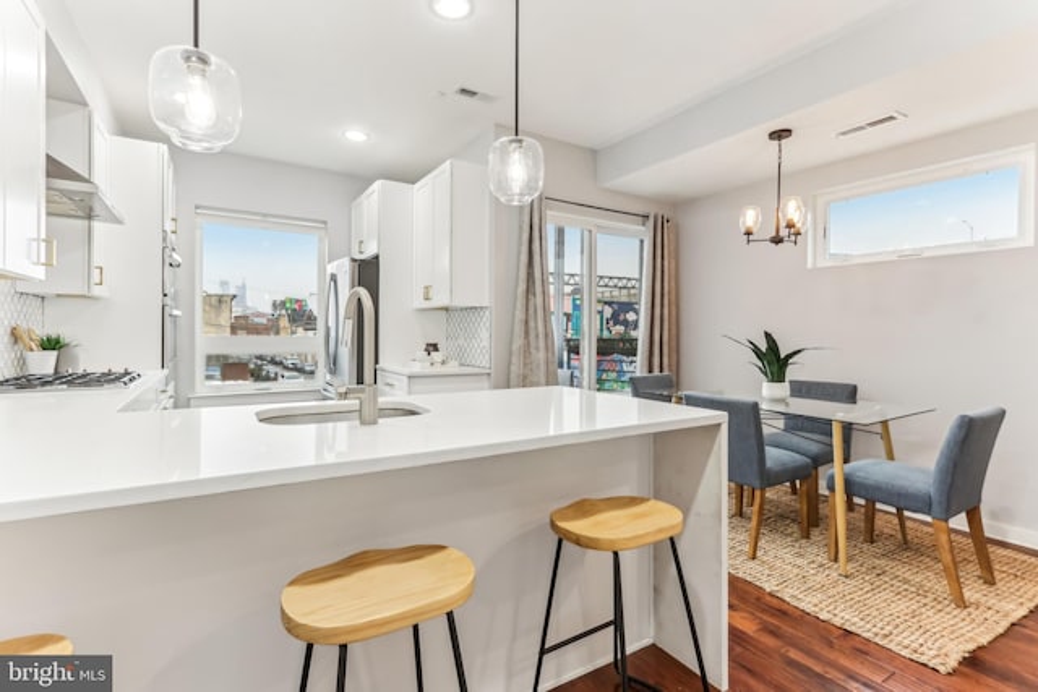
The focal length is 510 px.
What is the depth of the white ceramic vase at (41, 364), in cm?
264.6
